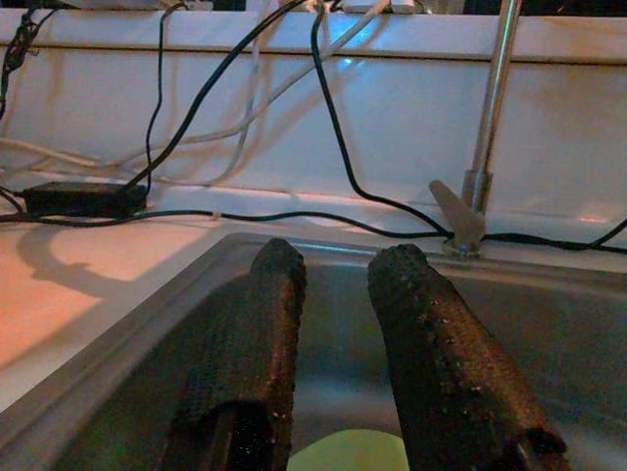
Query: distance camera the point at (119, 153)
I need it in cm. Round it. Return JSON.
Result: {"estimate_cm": 48}
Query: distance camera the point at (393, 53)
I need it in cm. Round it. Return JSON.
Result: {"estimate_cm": 38}
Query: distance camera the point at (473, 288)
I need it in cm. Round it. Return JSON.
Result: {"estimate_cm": 35}
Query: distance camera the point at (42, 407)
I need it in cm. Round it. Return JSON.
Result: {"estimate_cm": 19}
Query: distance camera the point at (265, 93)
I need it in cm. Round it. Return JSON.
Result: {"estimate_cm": 42}
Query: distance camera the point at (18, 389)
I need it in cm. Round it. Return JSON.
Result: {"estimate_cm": 20}
